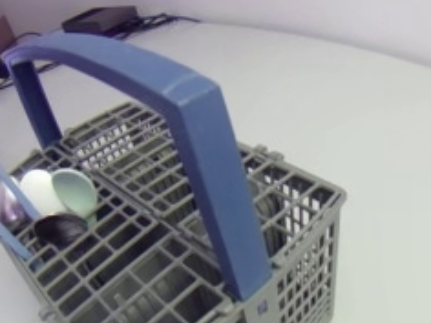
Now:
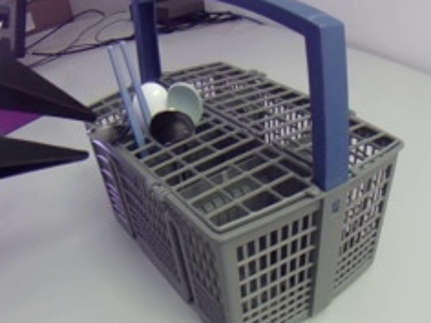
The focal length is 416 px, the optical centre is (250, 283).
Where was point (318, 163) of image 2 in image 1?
[225, 269]
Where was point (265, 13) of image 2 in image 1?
[121, 87]
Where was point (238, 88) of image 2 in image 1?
[145, 141]
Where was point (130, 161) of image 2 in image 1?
[26, 277]
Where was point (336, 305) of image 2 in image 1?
out of view
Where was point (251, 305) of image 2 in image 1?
out of view
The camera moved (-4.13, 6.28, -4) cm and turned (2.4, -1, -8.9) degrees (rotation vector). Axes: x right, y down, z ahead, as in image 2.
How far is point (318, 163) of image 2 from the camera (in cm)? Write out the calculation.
In image 1: (225, 269)
Lens distortion: too large to triangulate
Estimated depth ≈ 20.5 cm
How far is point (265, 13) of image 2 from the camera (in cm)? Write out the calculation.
In image 1: (121, 87)
Lens distortion: too large to triangulate
Estimated depth ≈ 17.4 cm
